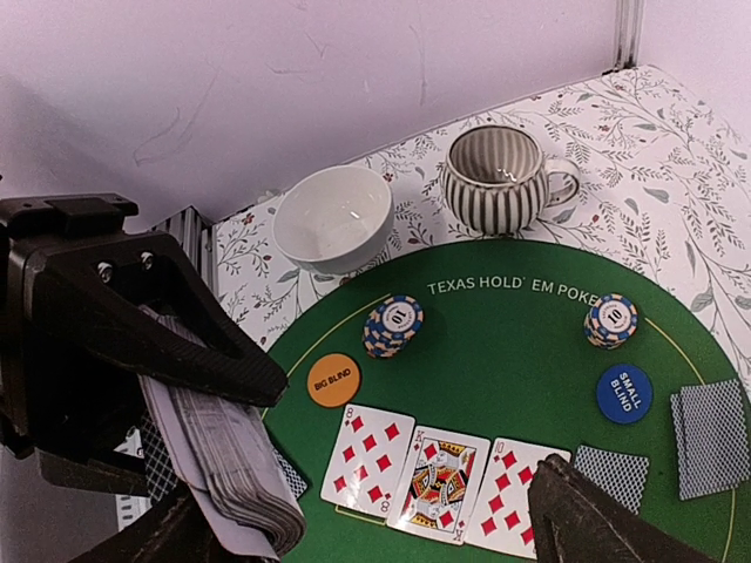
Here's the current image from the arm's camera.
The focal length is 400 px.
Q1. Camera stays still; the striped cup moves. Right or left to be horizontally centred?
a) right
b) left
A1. b

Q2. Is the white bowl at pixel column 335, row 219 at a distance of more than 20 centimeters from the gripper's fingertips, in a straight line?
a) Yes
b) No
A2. a

